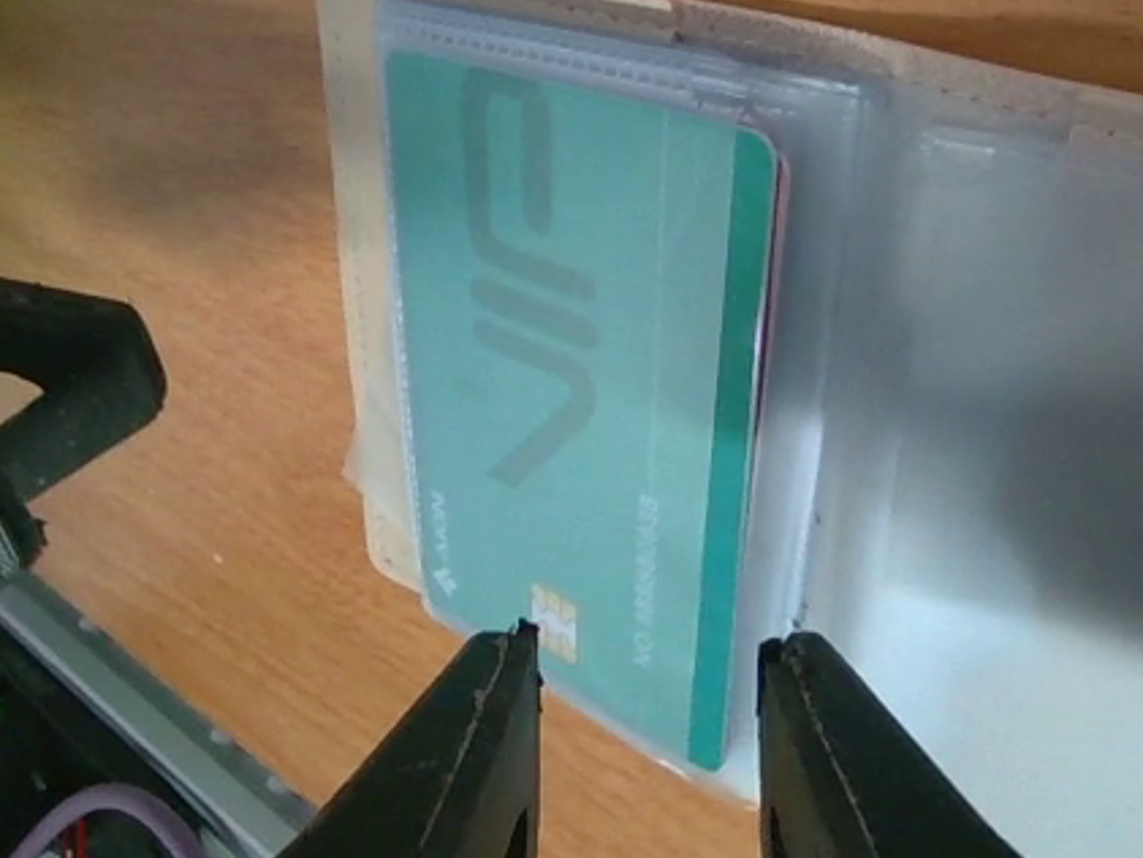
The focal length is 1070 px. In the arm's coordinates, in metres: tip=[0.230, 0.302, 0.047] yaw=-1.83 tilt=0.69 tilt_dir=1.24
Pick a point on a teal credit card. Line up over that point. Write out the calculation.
Teal credit card: at (585, 229)
Where the gripper would land: (816, 543)
Error right in the picture: about -0.029 m
Error up in the picture: about 0.031 m
Picture right, in the arm's axes = (cos(yaw), sin(yaw)) = (cos(-1.83), sin(-1.83)) = (-0.256, -0.967)
Picture up, in the arm's axes = (-sin(yaw), cos(yaw)) = (0.967, -0.256)
Move = error right * picture right + error up * picture up = -0.029 * (-0.256, -0.967) + 0.031 * (0.967, -0.256) = (0.037, 0.020) m
New position = tip + move = (0.230, 0.302) + (0.037, 0.020) = (0.267, 0.322) m
Distance to move = sqrt(0.037^2 + 0.020^2) = 0.042 m
Lined up already (within 0.02 m)? 0.042 >= 0.02, so no
